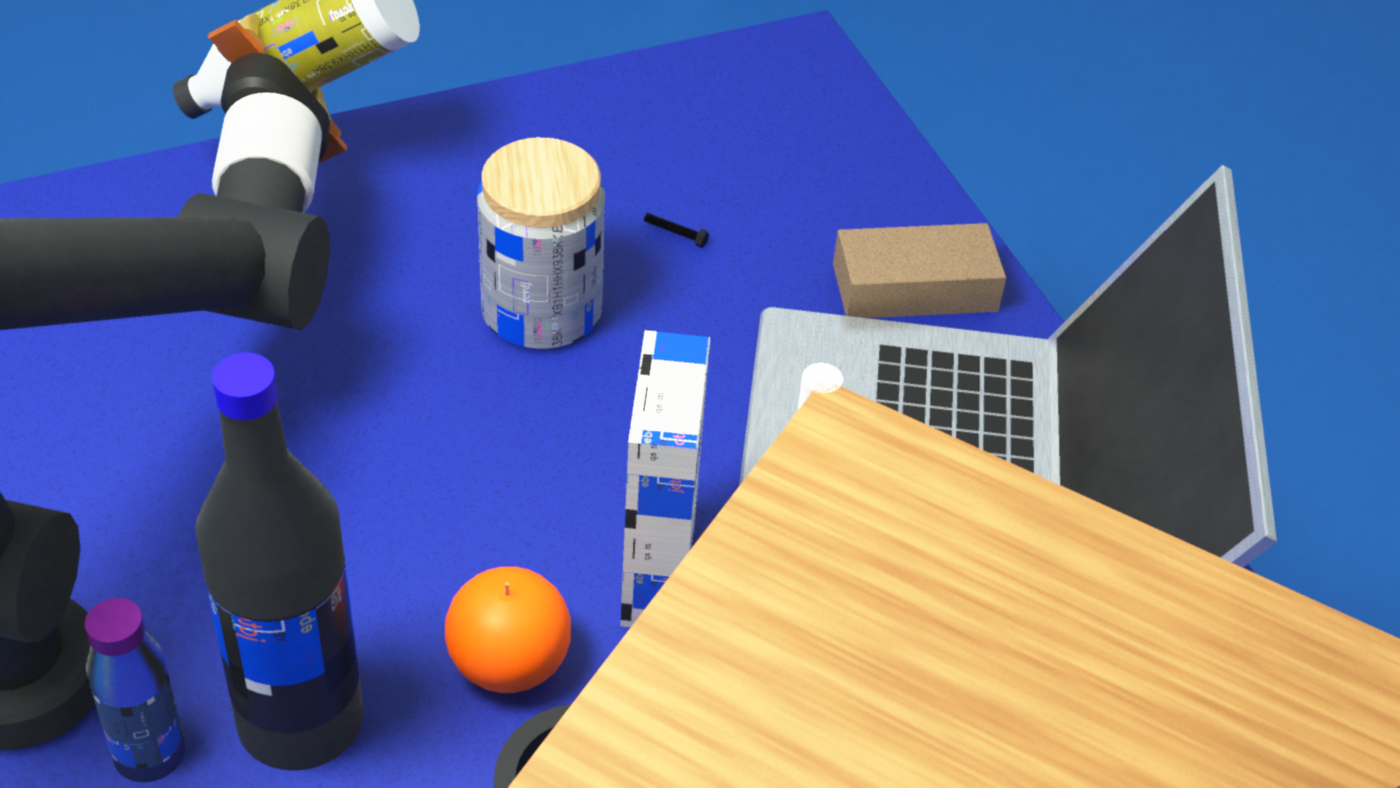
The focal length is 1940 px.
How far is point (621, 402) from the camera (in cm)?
137.3
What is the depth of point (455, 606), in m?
1.173
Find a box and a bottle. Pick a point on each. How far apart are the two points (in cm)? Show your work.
Box: at (918, 270), depth ≈ 143.0 cm
Bottle: at (277, 583), depth ≈ 102.5 cm
Gap in the image plane ≈ 42.8 cm
Depth gap = 143.0 − 102.5 = 40.5 cm
Total distance = √(gap in the image plane² + depth gap²) = √(42.8² + 40.5²) = 58.9 cm
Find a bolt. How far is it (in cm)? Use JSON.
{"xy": [678, 229], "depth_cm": 148.8}
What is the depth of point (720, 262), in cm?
147.8
